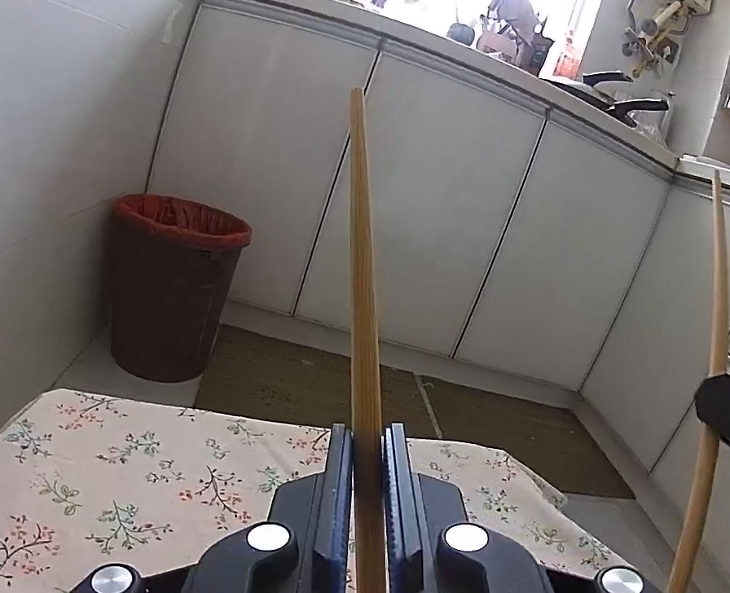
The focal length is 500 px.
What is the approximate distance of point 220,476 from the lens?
35.5 cm

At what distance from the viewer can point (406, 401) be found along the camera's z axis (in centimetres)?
112.1

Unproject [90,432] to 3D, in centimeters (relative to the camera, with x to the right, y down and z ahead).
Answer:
(-21.9, 10.5, 34.7)

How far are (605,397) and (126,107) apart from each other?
126.5 centimetres

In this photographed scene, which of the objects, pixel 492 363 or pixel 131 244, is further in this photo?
pixel 492 363

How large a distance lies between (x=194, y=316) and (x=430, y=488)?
836mm

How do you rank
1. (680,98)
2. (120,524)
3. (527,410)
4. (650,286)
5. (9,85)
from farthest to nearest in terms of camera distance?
1. (680,98)
2. (527,410)
3. (650,286)
4. (9,85)
5. (120,524)

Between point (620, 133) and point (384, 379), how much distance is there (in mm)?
823

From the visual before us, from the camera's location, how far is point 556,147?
1064mm

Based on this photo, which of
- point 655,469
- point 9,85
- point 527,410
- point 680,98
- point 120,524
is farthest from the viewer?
point 680,98

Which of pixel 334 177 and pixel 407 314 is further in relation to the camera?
pixel 407 314

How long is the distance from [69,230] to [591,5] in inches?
70.30

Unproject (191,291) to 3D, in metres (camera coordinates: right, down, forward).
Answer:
(-0.299, -0.011, 0.832)

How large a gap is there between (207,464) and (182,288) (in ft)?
1.702

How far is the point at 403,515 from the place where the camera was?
0.275ft

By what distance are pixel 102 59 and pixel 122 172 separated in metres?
0.288

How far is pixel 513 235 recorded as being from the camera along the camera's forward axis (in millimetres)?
1128

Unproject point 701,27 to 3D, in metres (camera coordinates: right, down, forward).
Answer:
(1.236, -1.018, 1.357)

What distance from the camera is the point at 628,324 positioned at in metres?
1.173

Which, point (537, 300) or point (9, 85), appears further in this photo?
point (537, 300)

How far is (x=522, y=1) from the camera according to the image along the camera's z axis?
1.225 meters

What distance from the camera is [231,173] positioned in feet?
3.371

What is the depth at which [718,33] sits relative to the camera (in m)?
1.268
